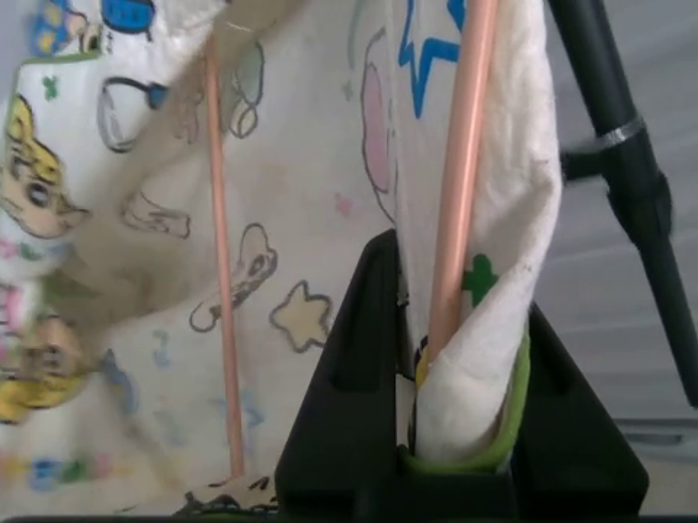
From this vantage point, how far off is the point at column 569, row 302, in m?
1.100 m

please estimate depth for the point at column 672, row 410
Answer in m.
1.121 m

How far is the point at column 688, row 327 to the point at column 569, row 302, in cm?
79.6 cm

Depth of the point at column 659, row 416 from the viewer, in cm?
113.7 cm

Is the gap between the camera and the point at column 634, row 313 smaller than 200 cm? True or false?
True

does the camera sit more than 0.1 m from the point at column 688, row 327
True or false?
True

